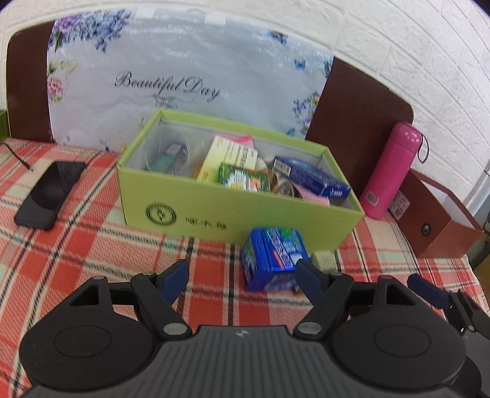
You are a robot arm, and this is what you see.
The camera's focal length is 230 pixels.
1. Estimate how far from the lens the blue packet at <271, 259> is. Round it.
21 centimeters
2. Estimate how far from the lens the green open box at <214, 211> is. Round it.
23 centimeters
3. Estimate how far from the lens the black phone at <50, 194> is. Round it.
23 centimeters
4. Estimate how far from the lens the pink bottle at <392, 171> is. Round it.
35 centimeters
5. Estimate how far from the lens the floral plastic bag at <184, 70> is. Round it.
29 centimeters
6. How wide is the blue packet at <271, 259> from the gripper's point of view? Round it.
7 centimeters
